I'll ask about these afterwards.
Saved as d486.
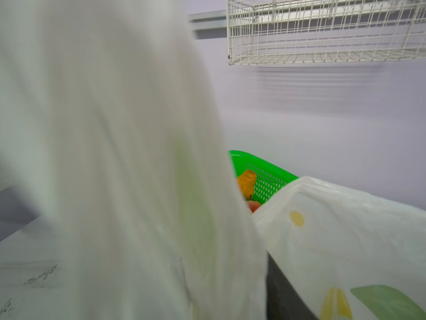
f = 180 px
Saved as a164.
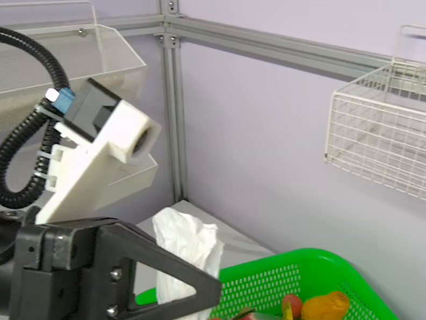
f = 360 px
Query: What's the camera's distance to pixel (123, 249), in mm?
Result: 213 mm
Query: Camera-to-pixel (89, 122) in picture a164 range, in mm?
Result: 228 mm
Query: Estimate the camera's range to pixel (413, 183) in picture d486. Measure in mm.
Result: 402 mm
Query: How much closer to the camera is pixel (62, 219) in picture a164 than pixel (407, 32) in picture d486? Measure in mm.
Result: 68 mm
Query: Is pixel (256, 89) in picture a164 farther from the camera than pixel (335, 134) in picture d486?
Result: Yes
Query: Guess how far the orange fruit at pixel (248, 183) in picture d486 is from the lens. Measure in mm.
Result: 422 mm
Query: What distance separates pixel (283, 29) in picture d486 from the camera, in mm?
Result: 356 mm
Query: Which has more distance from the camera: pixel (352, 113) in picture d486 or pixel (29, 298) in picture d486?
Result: Pixel (352, 113) in picture d486
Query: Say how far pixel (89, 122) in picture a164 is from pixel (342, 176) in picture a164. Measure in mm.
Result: 478 mm
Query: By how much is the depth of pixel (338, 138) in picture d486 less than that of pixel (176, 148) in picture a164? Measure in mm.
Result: 482 mm
